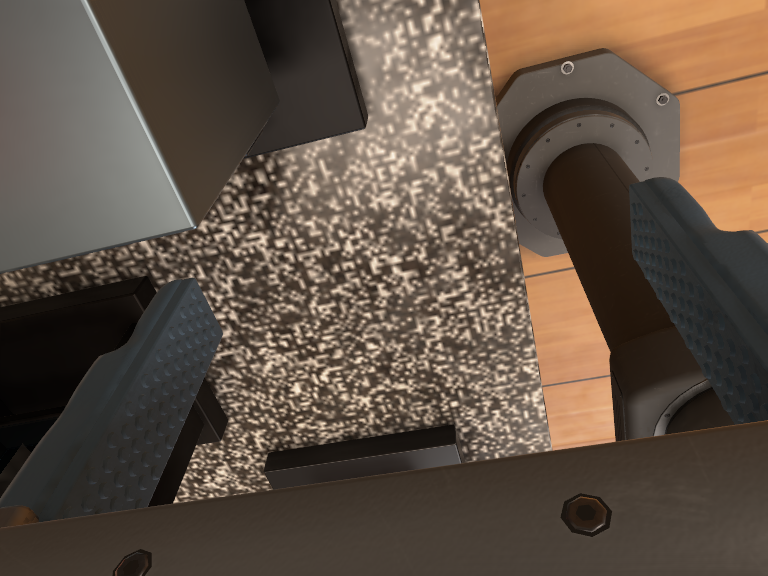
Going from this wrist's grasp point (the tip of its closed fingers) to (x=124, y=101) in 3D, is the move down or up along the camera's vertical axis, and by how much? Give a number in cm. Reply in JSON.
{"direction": "up", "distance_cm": 5.1}

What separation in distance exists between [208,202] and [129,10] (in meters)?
0.07

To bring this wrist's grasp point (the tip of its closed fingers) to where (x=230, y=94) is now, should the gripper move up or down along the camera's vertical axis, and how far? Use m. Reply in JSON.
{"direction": "up", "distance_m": 0.078}

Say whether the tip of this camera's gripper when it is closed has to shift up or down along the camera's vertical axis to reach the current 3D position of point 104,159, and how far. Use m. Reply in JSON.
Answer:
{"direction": "up", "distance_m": 0.036}

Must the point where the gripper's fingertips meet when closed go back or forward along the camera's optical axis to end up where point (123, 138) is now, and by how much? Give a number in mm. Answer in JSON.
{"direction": "forward", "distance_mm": 35}

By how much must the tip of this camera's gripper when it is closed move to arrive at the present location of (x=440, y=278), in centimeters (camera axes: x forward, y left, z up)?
(32.0, -3.9, 0.2)

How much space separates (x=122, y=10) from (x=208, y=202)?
66mm

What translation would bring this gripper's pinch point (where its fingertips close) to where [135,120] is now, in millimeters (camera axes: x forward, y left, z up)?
(31, 83, 46)

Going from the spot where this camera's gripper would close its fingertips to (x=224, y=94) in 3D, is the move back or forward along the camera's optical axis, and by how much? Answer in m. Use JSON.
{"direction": "forward", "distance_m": 0.099}

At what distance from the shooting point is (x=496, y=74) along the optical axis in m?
1.27

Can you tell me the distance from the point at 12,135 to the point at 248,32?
145mm

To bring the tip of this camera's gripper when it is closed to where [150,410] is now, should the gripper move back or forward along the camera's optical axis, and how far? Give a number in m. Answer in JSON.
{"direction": "back", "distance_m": 0.027}

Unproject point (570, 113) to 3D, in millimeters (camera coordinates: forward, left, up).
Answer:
(1203, -377, 352)

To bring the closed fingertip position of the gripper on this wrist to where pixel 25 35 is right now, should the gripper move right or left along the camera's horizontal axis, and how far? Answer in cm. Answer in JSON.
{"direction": "left", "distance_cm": 11.0}

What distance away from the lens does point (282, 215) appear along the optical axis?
450 mm

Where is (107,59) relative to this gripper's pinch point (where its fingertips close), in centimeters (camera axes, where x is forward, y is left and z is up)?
(2.1, 8.7, 6.2)

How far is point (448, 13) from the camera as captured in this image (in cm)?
36.8

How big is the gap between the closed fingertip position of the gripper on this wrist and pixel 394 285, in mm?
326

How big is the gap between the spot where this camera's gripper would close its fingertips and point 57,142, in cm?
12.3

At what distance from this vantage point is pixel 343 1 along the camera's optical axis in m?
0.37
